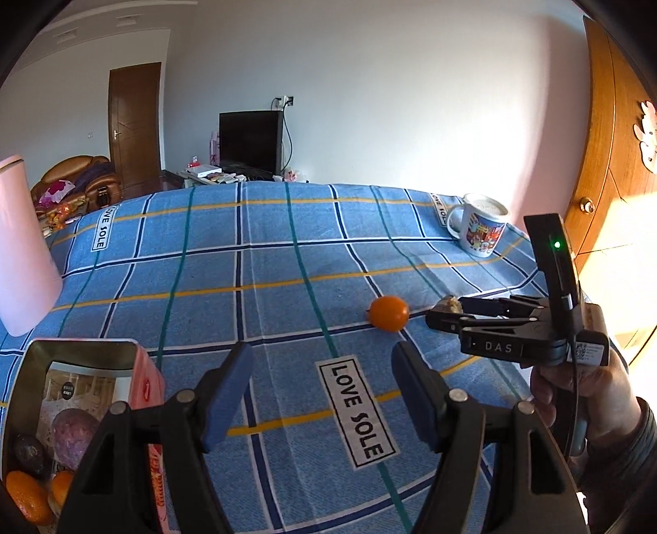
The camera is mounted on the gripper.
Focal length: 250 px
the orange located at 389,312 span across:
39 mm.
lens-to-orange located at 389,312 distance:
230 mm.
